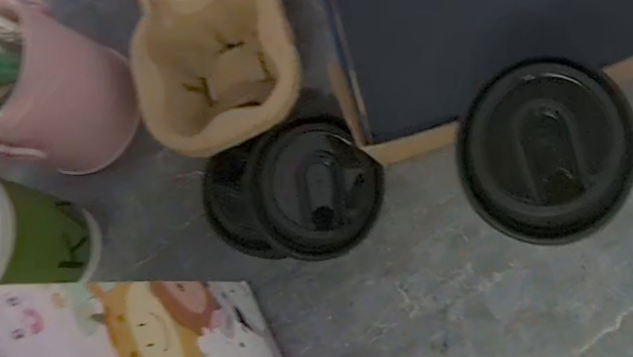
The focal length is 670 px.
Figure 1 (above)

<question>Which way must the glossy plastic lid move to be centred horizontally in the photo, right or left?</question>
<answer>Left</answer>
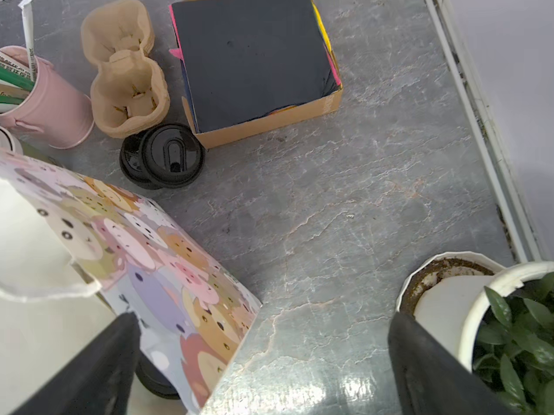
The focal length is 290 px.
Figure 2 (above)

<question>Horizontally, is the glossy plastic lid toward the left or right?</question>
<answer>Left</answer>
